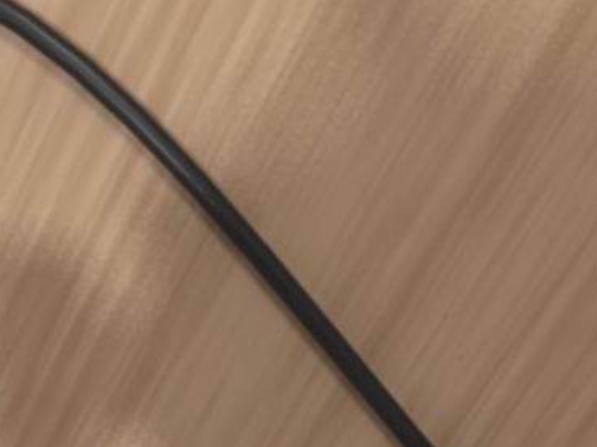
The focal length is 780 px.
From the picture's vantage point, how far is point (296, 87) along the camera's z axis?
0.146 metres

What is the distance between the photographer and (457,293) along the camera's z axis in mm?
157

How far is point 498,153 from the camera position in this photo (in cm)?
15.2

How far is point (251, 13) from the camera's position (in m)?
0.143

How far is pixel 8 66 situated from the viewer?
0.463ft

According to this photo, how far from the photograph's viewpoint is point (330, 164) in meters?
0.150

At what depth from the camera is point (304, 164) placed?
0.149 metres
